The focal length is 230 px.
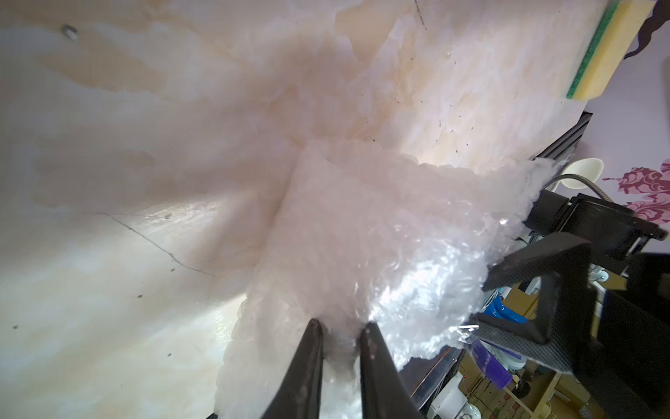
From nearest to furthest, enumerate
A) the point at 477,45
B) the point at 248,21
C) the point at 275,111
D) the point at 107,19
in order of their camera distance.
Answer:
the point at 107,19 < the point at 248,21 < the point at 275,111 < the point at 477,45

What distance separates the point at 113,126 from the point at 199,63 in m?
0.04

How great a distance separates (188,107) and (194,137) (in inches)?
0.44

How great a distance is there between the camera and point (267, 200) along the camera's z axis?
13.1cm

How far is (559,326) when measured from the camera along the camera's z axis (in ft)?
0.39

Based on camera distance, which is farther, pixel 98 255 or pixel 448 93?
pixel 448 93

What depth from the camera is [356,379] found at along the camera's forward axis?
0.08 m

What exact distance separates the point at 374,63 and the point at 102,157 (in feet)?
0.43

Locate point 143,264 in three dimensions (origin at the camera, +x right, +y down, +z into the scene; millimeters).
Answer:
(-88, 26, 106)

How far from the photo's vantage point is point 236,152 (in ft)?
0.36

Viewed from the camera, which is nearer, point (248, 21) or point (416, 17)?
point (248, 21)

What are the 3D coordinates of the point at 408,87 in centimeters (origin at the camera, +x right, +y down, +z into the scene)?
(4.8, -7.2, 15.7)

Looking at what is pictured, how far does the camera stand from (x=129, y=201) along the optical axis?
94 millimetres

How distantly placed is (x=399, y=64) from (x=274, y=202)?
10.9 centimetres

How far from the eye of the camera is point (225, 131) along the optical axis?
10.3 cm

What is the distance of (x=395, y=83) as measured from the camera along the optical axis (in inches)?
5.89

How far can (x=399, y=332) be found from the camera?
97 millimetres
